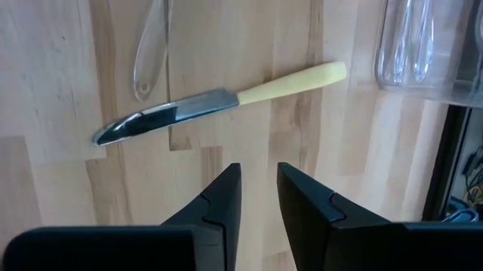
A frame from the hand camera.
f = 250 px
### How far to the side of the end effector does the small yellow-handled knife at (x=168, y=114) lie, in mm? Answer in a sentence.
Measured left/right from the fingertips, the small yellow-handled knife at (x=168, y=114) sits 64 millimeters left.

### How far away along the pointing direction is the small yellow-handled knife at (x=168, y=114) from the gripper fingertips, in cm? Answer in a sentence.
Along the tool axis, the small yellow-handled knife at (x=168, y=114) sits beyond the tool tip by 8.0 centimeters.

